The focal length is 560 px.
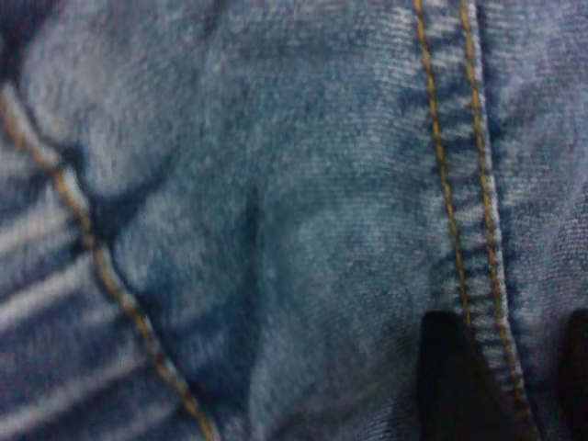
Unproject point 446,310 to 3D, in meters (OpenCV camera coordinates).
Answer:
(0.031, 0.018, 0.120)

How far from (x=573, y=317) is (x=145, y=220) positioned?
8.7cm

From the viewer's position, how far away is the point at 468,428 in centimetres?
8.3

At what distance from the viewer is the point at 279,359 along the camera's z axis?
110 mm

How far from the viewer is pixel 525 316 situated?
0.115 metres

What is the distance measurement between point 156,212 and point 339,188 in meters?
0.035

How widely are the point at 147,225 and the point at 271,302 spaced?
0.028m

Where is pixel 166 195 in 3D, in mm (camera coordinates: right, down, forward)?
(-25, -6, 105)

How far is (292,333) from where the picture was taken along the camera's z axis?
0.359 ft

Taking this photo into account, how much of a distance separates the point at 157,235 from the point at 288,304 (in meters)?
0.028

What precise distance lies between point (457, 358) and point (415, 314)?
1.6 centimetres

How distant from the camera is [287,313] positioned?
0.357 feet

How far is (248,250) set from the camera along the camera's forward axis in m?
0.109

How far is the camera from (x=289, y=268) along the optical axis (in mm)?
108

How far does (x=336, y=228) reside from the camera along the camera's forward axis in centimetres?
10.9

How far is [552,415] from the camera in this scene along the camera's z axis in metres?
0.118

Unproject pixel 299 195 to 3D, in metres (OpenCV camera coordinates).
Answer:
(0.000, -0.006, 0.109)

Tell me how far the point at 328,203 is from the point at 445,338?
0.036m
